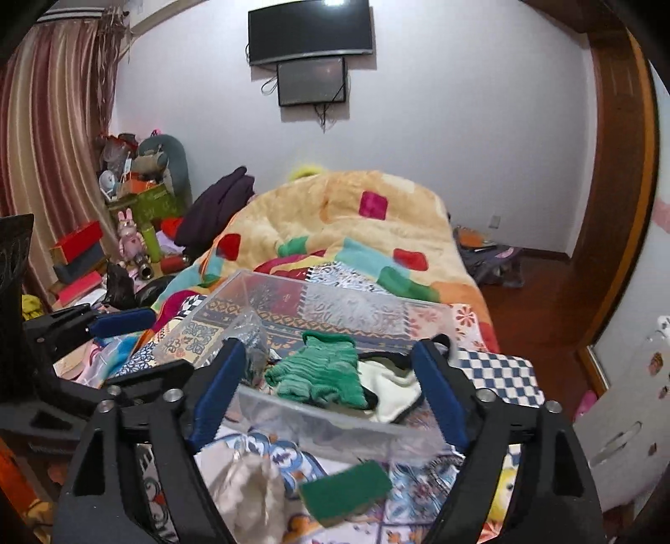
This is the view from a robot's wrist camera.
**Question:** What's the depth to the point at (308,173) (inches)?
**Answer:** 59.6 in

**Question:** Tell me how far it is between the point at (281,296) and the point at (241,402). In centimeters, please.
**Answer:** 16.1 cm

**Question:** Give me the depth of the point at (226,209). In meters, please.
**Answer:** 0.858 m

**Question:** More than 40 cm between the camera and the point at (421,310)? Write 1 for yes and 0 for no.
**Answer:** 0

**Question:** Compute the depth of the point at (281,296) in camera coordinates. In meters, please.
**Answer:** 0.318 m

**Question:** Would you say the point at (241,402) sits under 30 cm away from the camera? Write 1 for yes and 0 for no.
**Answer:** 1

